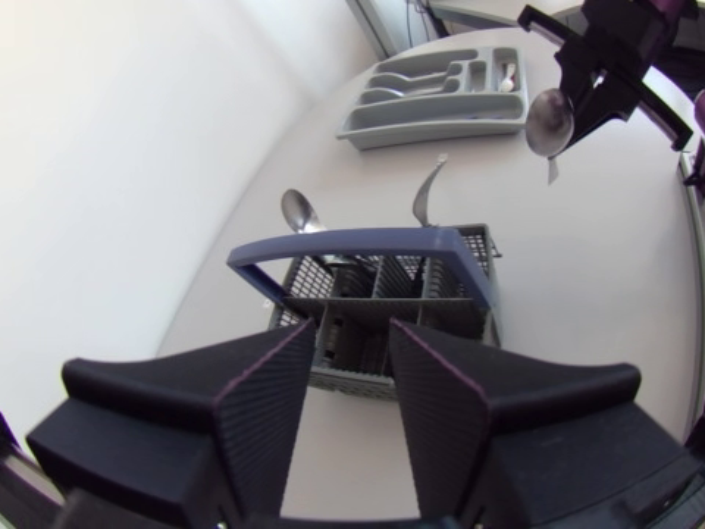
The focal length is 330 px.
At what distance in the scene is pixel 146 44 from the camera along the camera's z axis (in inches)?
19.83

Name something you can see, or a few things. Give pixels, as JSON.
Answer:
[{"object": "basket", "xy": [387, 294]}, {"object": "organizer", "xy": [401, 118]}]

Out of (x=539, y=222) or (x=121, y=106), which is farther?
(x=121, y=106)

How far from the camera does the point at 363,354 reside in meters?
0.380

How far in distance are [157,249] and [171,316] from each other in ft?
0.514

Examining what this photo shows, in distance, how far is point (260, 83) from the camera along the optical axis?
30.65 inches

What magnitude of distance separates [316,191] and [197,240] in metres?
0.309

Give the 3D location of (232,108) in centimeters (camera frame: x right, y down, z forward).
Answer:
(-30.1, -38.7, 72.9)

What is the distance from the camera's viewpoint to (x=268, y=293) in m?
0.337

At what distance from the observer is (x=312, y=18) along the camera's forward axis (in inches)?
34.36

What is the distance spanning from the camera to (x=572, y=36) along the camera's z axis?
0.157 metres

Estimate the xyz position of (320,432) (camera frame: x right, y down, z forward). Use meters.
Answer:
(-0.039, 0.213, 0.383)

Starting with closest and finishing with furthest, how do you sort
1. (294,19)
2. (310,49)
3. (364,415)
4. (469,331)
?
1. (469,331)
2. (364,415)
3. (294,19)
4. (310,49)

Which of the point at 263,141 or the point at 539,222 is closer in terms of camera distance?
the point at 539,222

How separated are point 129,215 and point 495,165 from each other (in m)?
0.689

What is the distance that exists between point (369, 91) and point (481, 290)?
1.872 feet

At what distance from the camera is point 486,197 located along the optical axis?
44.0 centimetres

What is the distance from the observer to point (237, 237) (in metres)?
0.698
